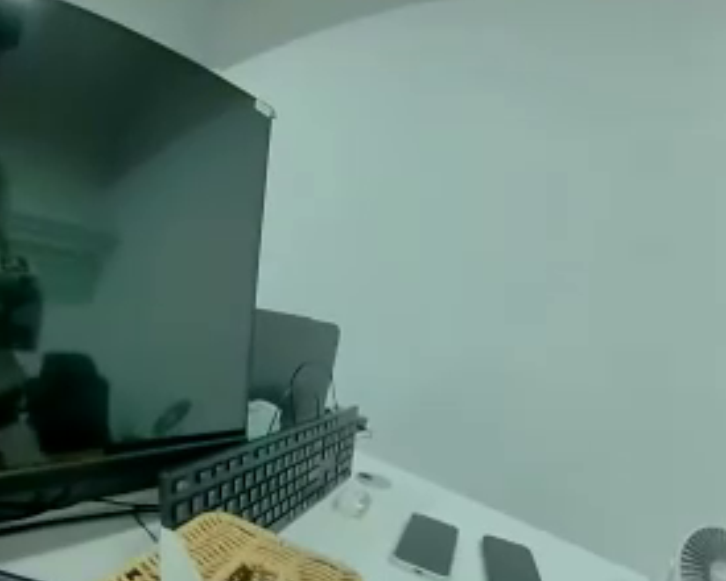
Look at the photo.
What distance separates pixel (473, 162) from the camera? 31.8 in
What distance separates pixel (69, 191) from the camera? 9.2 in
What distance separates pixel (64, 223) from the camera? 9.0 in
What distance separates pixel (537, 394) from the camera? 26.2 in
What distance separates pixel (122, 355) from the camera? 10.3 in
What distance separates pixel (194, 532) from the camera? 8.2 in
